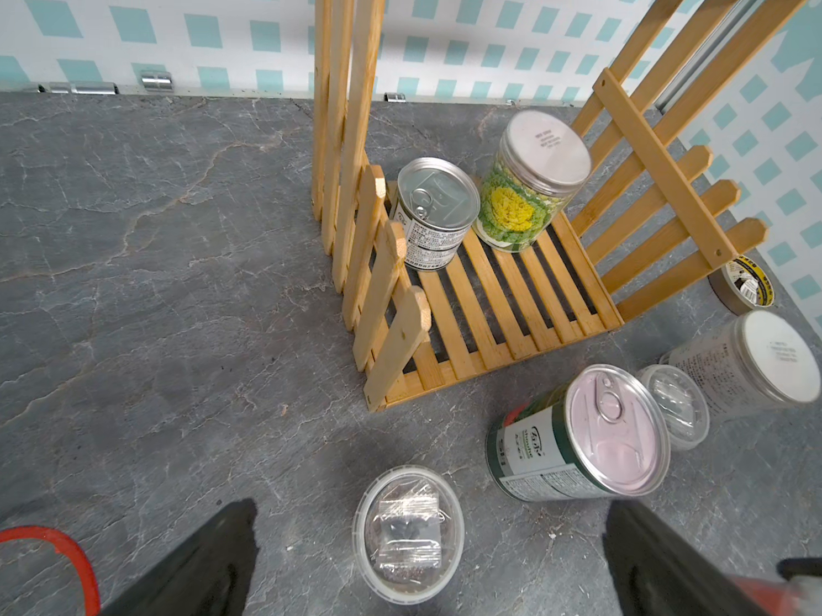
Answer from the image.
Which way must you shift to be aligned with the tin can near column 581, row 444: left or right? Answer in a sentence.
Relative to my fingers, the tin can near column 581, row 444 is on my right.

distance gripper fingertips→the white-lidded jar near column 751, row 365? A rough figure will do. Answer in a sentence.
The straight-line distance between the gripper tips and the white-lidded jar near column 751, row 365 is 37 centimeters.

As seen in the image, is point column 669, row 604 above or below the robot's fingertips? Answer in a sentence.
Point column 669, row 604 appears below the robot's fingertips in the image.

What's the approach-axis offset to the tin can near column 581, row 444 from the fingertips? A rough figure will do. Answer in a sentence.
The approach depth from the fingertips to the tin can near column 581, row 444 is about 10 centimeters.

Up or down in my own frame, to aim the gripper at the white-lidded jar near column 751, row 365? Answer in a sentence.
For pointing at the white-lidded jar near column 751, row 365, the required vertical shift in the gripper frame is down.

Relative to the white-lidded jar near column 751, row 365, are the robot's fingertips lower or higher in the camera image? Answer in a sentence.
In the camera image, the robot's fingertips appear lower than the white-lidded jar near column 751, row 365.

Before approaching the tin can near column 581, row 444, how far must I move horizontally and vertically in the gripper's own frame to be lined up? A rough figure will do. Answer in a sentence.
The sideways and vertical offset from the gripper's axis to the tin can near column 581, row 444 is 9 centimeters to the right and 7 centimeters down.

